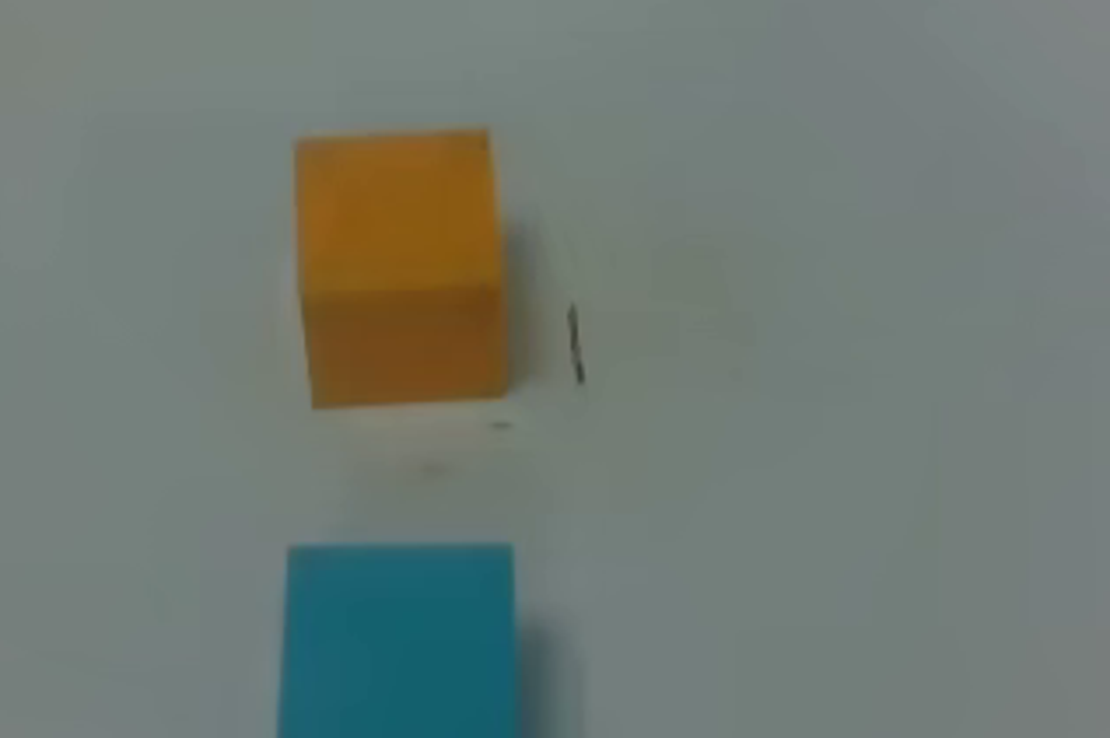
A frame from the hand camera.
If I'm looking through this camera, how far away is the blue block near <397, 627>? 36.4 cm
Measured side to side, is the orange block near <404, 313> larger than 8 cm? no
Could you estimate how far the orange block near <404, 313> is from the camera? 40.9 cm
